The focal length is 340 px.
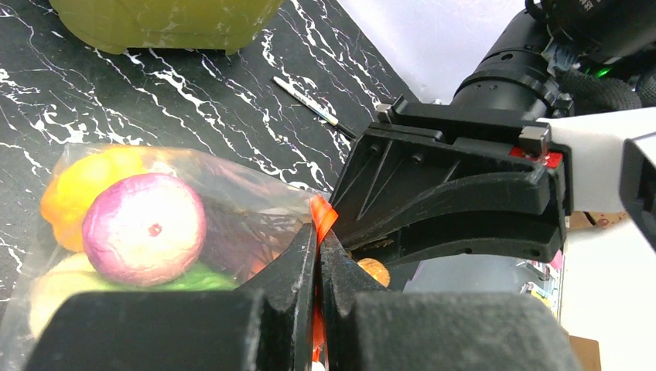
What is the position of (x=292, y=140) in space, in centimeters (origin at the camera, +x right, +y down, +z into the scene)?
(-4.4, -7.1, 49.0)

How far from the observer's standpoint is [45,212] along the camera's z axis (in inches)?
11.66

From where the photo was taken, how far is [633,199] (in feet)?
0.432

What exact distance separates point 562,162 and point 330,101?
451mm

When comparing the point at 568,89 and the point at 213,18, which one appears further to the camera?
the point at 213,18

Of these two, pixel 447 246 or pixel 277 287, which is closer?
pixel 277 287

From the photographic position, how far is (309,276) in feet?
0.285

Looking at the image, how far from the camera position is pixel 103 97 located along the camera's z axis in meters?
0.359

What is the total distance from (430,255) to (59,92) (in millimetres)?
386

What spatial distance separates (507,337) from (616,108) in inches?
8.89

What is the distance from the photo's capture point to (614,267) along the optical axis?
106.0 centimetres

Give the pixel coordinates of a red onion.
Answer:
(143, 228)

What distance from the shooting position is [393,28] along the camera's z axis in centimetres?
67.7

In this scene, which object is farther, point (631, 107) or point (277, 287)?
point (631, 107)

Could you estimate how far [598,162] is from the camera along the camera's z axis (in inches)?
5.26

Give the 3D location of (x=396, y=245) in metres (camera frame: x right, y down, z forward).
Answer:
(0.042, 0.032, 0.190)

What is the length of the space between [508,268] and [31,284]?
0.801m

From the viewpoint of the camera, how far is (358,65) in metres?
0.630
